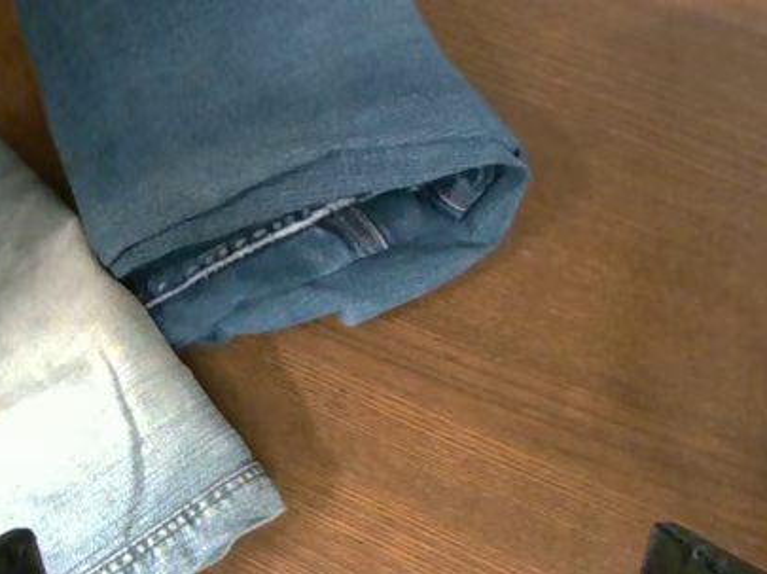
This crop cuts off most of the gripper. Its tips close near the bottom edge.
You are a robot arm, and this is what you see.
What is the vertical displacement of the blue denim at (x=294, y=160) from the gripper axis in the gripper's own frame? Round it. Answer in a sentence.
In the wrist camera image, the vertical offset of the blue denim at (x=294, y=160) from the gripper's pointing line is 0.03 metres up.
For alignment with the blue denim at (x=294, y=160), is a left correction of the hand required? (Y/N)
Y
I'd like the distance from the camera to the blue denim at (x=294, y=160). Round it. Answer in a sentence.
Seen from the camera, the blue denim at (x=294, y=160) lies at a depth of 0.25 metres.
